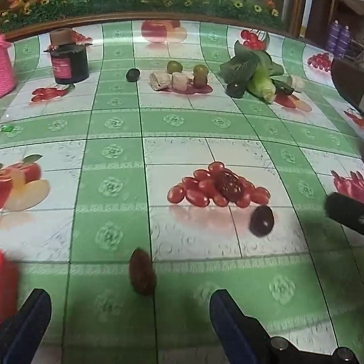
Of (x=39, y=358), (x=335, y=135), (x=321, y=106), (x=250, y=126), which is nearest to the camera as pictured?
(x=39, y=358)

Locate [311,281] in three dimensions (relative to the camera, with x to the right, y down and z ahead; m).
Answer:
(0.107, 0.072, 0.172)

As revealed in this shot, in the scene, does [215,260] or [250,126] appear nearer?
[215,260]

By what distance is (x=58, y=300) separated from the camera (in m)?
0.135

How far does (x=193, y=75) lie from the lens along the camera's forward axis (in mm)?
391

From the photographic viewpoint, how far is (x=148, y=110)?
30.0cm

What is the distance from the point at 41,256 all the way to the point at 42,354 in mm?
72

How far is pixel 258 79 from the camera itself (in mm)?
357

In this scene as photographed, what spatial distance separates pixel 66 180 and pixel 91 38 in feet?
1.241

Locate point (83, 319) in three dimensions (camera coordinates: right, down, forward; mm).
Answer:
(-58, 84, 130)

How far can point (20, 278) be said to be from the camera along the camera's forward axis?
5.49 inches

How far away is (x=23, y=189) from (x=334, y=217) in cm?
25.3

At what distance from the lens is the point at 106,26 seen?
42.6cm

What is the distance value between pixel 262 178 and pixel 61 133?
217mm

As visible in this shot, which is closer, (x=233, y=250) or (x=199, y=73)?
(x=233, y=250)

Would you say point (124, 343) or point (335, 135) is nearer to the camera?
point (124, 343)

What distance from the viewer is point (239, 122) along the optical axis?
0.308 meters

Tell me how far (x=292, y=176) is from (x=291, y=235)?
0.252 ft

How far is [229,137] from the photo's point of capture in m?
0.281

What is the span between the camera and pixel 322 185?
0.830ft

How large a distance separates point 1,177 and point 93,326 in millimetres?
173

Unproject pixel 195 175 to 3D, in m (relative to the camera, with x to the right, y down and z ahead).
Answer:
(0.012, -0.006, 0.228)

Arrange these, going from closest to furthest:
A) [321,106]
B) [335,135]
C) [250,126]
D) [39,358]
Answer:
[39,358] < [250,126] < [335,135] < [321,106]
